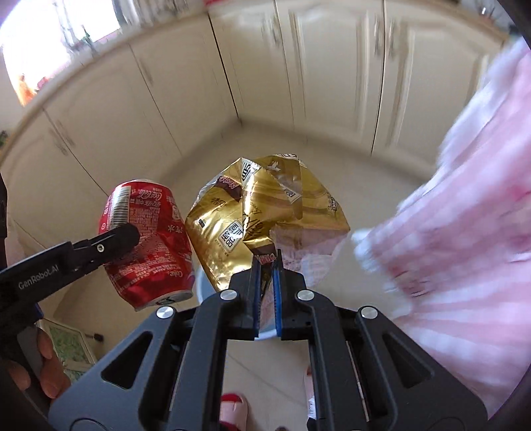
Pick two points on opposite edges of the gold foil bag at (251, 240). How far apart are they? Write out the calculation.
Actual size ≈ 11.4 cm
Endpoints: (208, 278), (320, 183)
Size in the image = √((320 - 208)² + (278 - 183)²) = 147 px
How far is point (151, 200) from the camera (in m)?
0.15
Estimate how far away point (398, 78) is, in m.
0.49
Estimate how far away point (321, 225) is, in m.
0.15
